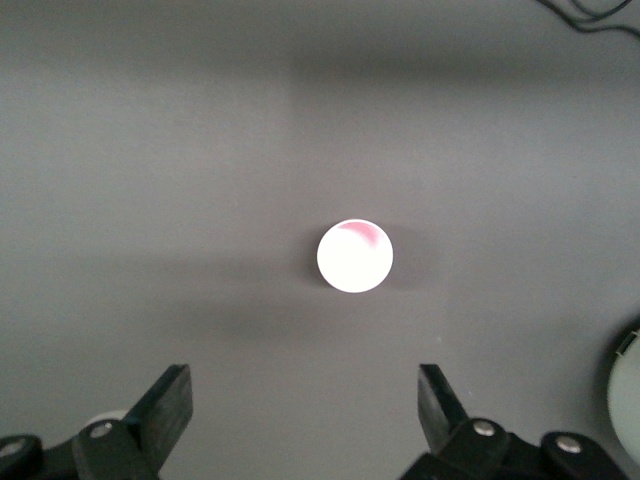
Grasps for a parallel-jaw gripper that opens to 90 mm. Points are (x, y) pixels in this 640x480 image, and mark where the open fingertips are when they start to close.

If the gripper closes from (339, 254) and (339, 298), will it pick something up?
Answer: Yes

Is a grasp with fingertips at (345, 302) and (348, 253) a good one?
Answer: Yes

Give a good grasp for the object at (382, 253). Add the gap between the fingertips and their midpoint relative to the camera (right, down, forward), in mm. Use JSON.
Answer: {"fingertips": [[312, 264], [386, 280]], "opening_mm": 90, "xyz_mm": [31, 37, 458]}

